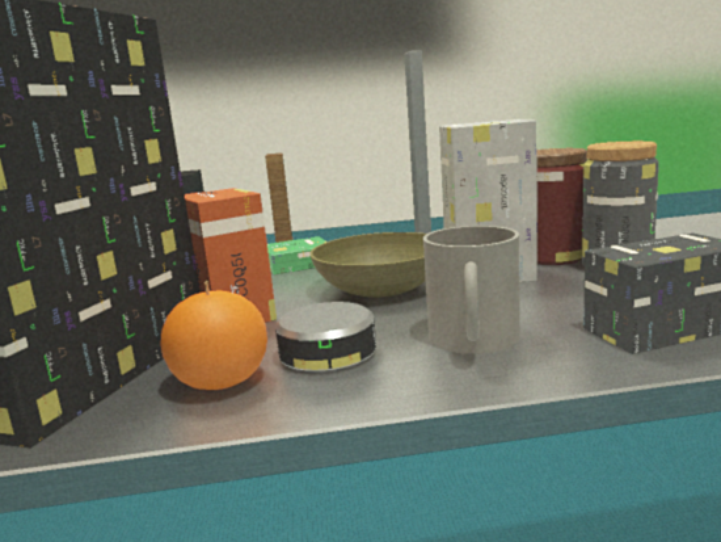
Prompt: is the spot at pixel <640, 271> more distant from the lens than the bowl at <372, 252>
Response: No

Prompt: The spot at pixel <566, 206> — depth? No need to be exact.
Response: About 28 inches

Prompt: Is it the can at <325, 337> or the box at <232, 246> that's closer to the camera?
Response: The can

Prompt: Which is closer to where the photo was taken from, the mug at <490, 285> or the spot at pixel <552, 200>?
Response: The mug at <490, 285>

